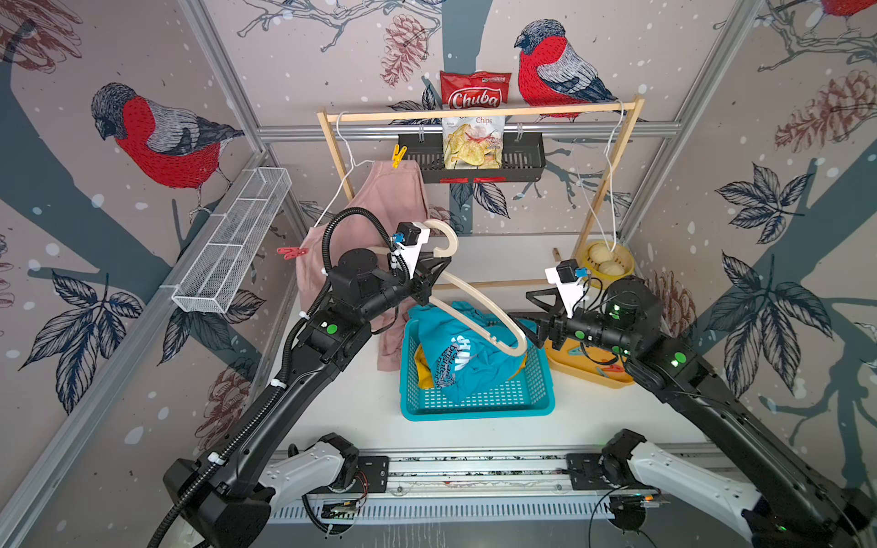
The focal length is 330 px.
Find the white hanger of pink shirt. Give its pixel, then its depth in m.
(355, 163), 0.683 m
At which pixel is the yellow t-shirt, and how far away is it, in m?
(424, 364), 0.854 m
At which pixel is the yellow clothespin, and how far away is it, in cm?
(398, 154), 78.3 cm
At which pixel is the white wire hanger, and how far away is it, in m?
(622, 107), 0.623 m
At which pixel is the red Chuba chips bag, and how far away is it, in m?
(469, 143), 0.871 m
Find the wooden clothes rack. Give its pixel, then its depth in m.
(326, 118), 0.612 m
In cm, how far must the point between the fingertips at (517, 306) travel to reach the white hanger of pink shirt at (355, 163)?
43.7
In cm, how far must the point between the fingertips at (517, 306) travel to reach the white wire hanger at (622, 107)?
42.2
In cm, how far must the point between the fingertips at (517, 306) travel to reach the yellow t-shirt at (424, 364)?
34.1
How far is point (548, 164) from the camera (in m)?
1.081
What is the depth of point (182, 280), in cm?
65.6
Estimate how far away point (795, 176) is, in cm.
65.3
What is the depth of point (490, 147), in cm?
87.9
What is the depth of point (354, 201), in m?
0.726
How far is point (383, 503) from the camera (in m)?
0.720
